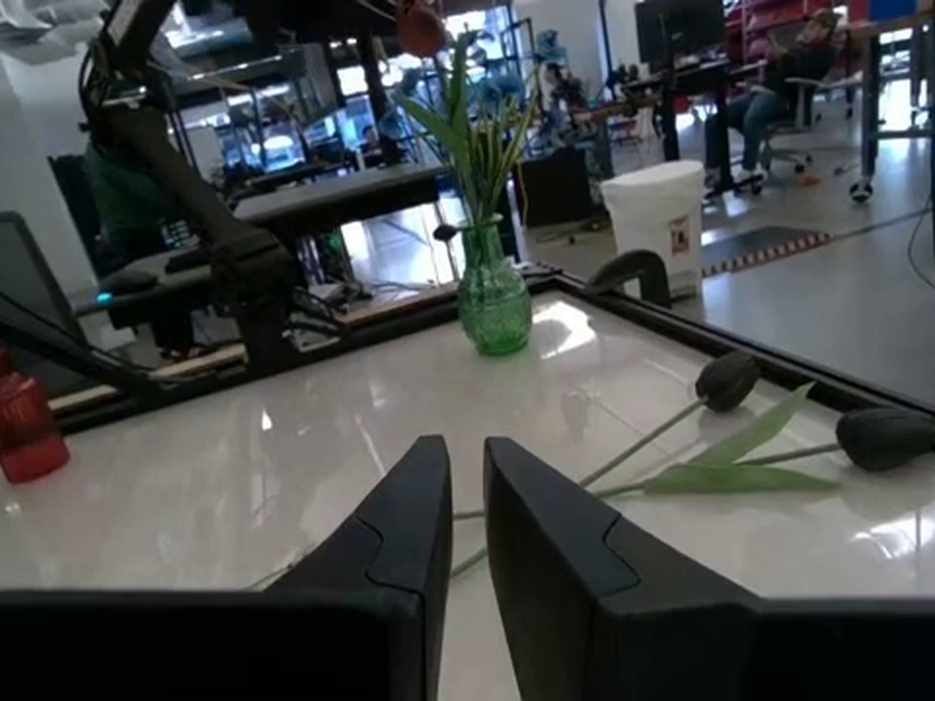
Trimming one side off the image so that the dark bud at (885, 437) stays in, which side goes, the right or left?
left
For 'the gripper does not have the dark bud on its ___ side' to be inaccurate in the camera view, which word goes in the blank, right or left?
right
